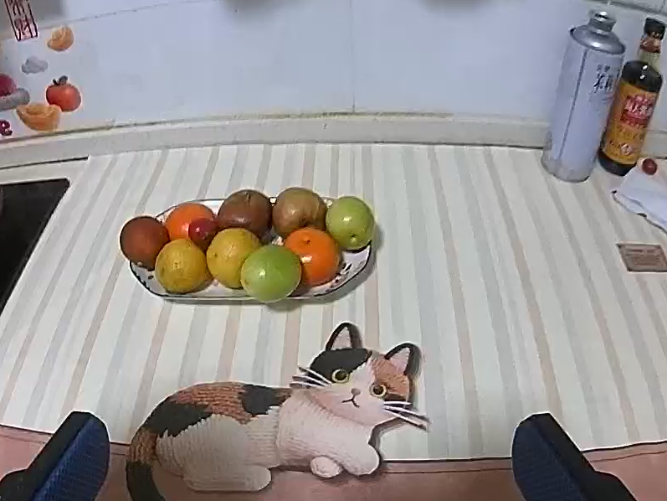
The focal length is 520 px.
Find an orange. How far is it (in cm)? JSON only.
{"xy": [319, 253], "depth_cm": 53.4}
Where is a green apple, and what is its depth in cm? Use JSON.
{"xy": [351, 223], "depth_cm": 54.6}
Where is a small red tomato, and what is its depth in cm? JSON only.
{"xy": [63, 95], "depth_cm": 70.6}
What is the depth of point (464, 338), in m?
0.511
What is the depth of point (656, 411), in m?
0.429
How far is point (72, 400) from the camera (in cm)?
48.4
